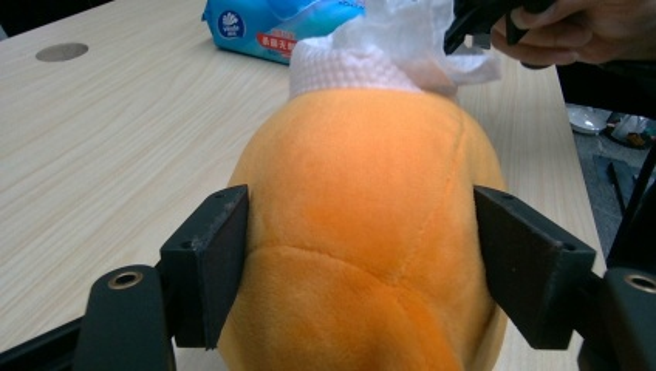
Q: Tell me the distance from the viewpoint to pixel x=220, y=167.
A: 9.5 inches
Q: I'm trying to tell which is farther from the camera, pixel x=237, y=118 or pixel x=554, y=14.
A: pixel x=237, y=118
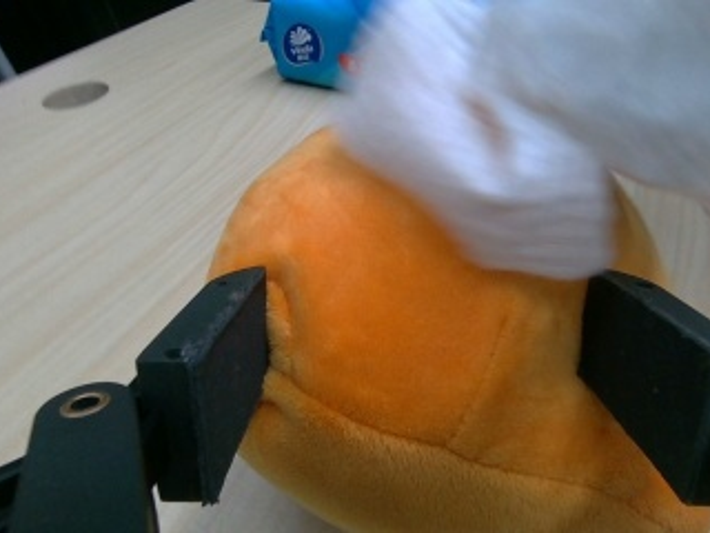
Q: Tell me the distance from the viewpoint to pixel x=620, y=245.
A: 3.4 inches
Q: I'm trying to tell which is farther from the camera, pixel x=677, y=205 or pixel x=185, y=356.
A: pixel x=677, y=205
